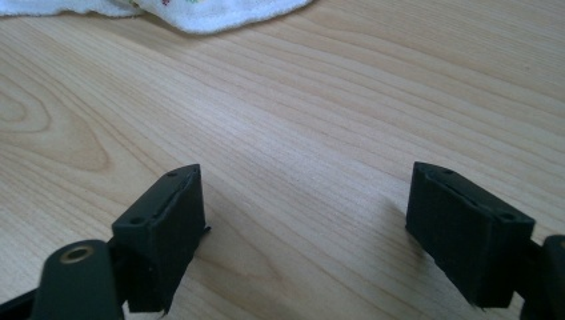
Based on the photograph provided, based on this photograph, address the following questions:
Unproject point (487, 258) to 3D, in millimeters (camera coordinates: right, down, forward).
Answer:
(43, 21, 60)

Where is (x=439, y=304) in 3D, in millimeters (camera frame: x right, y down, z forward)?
(50, 46, 92)

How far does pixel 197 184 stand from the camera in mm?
84

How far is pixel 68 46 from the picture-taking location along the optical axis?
0.499 ft

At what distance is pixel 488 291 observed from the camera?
6.2cm

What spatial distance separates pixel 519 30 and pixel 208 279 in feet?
0.654

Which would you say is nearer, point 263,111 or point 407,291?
point 407,291

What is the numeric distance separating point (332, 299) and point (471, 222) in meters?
0.050

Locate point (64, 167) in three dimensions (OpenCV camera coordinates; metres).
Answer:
(-0.088, 0.003, 0.116)

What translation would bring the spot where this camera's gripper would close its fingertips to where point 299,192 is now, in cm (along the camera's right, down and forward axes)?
(-0.2, 0.6, -0.1)

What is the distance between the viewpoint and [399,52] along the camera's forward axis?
5.87 inches

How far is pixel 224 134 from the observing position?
4.89 inches

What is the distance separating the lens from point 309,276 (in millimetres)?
96

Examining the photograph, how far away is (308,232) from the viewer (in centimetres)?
10.3

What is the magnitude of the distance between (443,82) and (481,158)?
4.2 centimetres

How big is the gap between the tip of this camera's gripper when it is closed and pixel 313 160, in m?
0.009

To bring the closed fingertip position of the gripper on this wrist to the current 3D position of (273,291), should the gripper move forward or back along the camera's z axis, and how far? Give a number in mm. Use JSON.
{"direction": "back", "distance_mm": 18}

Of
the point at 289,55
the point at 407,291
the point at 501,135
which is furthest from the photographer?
the point at 289,55

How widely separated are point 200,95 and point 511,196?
0.444 feet

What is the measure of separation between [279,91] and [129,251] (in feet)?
0.318

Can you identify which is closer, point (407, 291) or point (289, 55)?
point (407, 291)

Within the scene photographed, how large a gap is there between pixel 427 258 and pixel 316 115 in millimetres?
70

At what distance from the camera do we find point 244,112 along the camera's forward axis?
130mm

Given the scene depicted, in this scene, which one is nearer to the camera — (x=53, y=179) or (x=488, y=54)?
(x=53, y=179)

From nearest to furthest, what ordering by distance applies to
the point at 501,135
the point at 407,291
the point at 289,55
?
the point at 407,291 < the point at 501,135 < the point at 289,55

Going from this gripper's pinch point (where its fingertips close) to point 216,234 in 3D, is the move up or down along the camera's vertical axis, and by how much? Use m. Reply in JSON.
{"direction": "down", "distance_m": 0.020}

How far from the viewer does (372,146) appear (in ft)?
0.397
